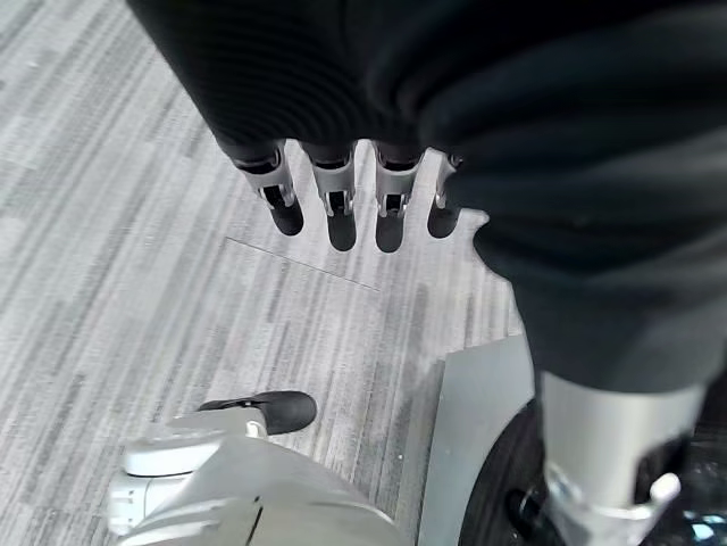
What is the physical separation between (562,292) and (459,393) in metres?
0.574

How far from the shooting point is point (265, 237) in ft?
1.980

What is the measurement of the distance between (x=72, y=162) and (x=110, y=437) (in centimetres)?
41.2

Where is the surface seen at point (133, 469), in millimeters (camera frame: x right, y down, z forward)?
(-180, 133, 269)

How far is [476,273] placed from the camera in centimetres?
71.6

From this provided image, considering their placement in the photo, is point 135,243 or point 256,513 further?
point 135,243

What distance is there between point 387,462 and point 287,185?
1.763 ft

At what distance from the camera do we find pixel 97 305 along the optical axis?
0.507 m

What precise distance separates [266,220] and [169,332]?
0.234 m

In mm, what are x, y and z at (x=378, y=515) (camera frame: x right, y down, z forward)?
(4, 113, 181)

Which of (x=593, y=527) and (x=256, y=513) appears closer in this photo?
(x=593, y=527)

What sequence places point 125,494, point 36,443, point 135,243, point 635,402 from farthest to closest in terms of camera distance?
1. point 135,243
2. point 36,443
3. point 125,494
4. point 635,402

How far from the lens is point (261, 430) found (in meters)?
0.375

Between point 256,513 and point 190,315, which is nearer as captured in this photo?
point 256,513

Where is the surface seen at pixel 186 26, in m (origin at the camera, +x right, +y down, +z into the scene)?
(-0.031, -0.044, 0.059)

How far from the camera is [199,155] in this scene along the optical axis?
604 millimetres

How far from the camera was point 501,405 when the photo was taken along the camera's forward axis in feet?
1.664

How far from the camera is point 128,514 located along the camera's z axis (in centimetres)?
25.9

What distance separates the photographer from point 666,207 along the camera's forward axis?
0.047 metres

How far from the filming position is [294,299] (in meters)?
0.594

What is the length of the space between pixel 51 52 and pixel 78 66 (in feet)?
0.149

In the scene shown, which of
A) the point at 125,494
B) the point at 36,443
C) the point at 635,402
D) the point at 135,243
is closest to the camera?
the point at 635,402

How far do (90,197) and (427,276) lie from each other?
0.563 metres
